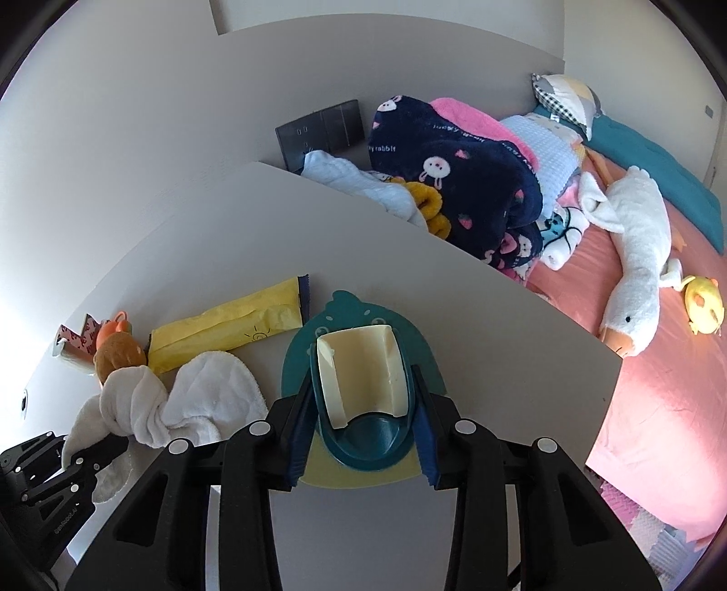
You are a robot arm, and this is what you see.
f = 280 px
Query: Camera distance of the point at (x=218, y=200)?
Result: 30.5 centimetres
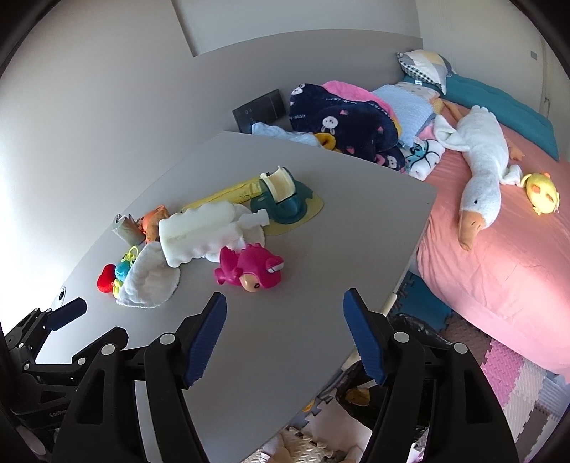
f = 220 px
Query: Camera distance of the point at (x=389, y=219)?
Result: 22.3 centimetres
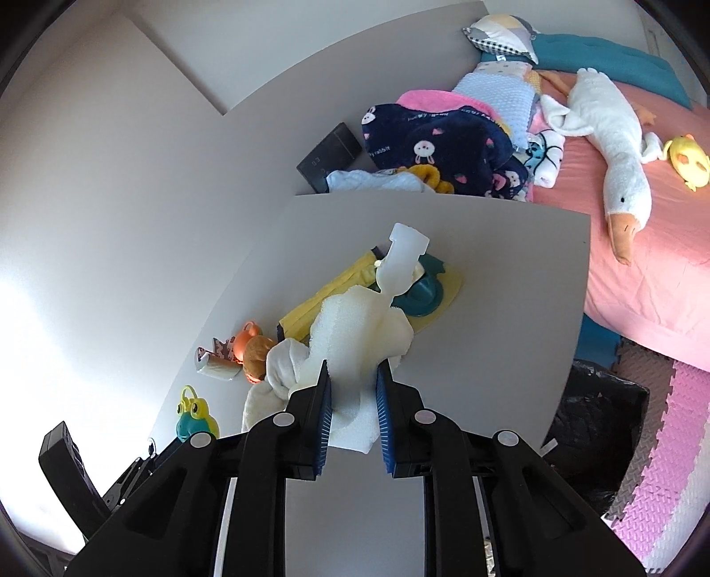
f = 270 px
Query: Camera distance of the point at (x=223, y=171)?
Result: 38.9 centimetres
